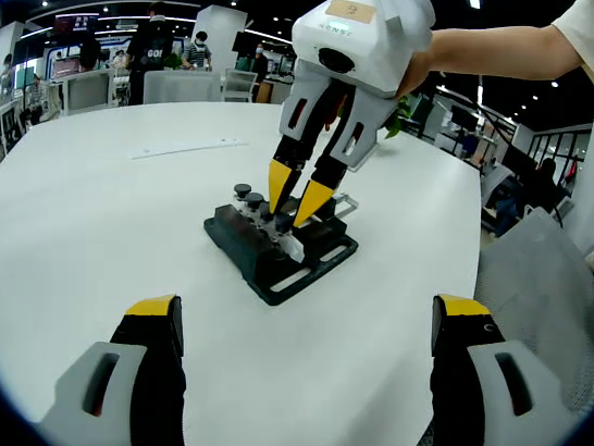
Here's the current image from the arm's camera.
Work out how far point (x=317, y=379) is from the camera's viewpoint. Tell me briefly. Measured from the camera, point (x=317, y=379) is 15.0 centimetres away.
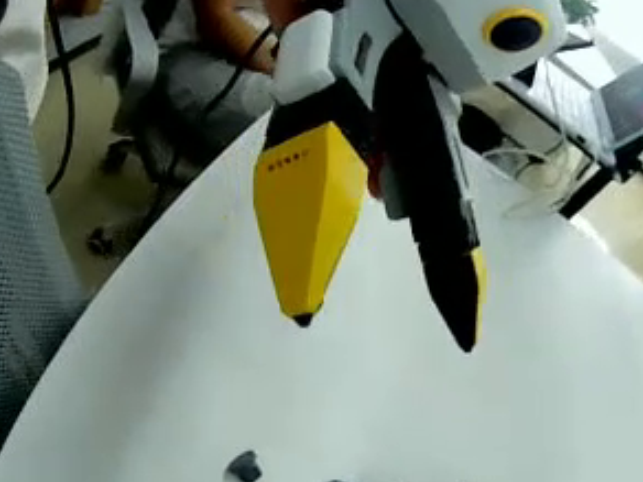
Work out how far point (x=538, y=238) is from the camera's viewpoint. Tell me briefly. Measured from the camera, point (x=538, y=238) is 57.5 centimetres away.
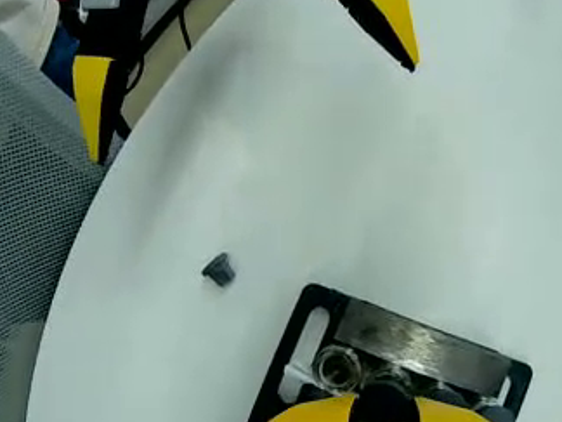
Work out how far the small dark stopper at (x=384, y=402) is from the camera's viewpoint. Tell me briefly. Measured from the camera, the small dark stopper at (x=384, y=402) is 11.2 centimetres away.
